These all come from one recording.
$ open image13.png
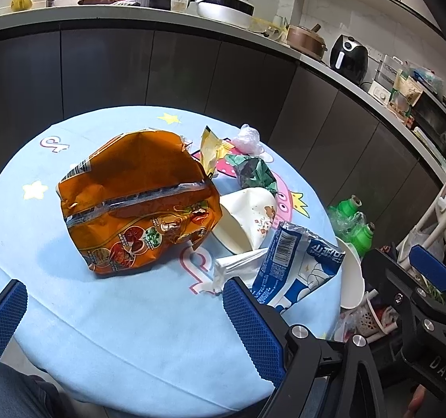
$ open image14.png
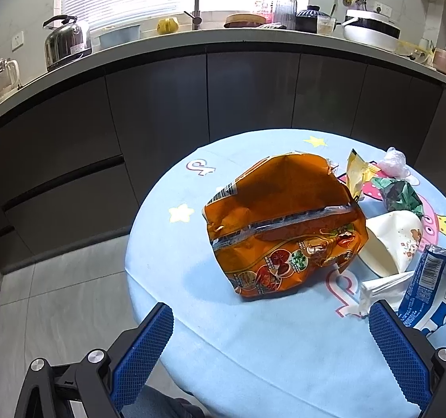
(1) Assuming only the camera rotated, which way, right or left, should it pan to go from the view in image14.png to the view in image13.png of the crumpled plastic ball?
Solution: right
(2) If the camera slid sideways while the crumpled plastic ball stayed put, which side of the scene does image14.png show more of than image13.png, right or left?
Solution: left
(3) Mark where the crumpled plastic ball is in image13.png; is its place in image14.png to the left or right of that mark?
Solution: right
